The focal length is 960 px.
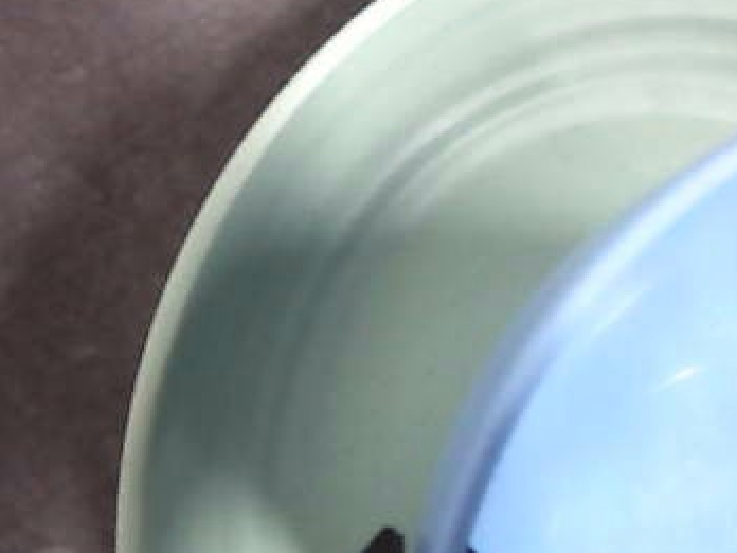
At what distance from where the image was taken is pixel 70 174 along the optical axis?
6.34 inches

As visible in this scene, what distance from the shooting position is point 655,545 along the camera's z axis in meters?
0.147

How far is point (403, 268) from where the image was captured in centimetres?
16.0

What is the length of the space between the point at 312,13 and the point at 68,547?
0.098 metres

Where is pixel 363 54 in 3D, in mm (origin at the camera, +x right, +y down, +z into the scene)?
(-1, -33, 146)

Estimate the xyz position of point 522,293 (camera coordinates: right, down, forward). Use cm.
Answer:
(2.7, 0.3, 16.6)

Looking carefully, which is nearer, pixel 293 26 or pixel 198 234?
pixel 198 234

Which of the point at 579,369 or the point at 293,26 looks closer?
the point at 579,369

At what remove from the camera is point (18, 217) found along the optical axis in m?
0.159

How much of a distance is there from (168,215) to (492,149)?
0.182 ft

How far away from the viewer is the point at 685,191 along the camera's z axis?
10.1 cm

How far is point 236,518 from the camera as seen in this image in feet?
0.471

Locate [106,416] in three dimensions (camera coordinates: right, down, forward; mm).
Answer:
(-42, 23, 157)

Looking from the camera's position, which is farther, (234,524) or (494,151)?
(494,151)

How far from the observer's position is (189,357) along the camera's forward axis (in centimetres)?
13.8

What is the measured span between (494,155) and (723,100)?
1.76 inches

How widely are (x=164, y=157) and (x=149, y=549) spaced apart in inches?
2.58

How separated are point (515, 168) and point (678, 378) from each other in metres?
0.046

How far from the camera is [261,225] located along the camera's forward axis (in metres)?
0.143

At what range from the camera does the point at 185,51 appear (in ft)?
0.547
